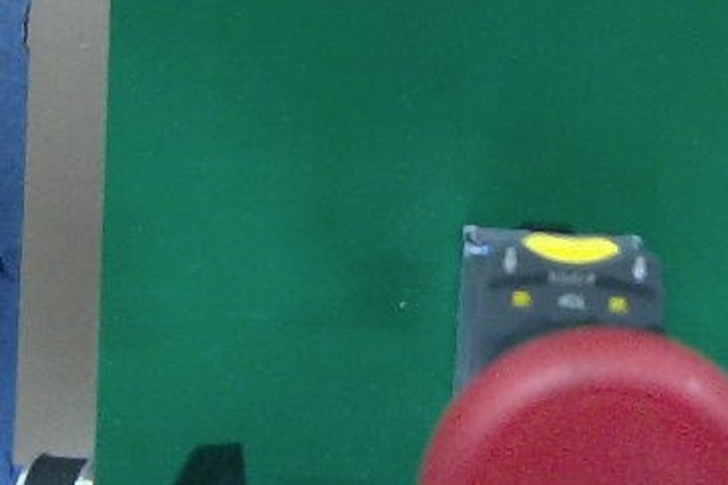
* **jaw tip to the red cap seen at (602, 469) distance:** 0.029 metres
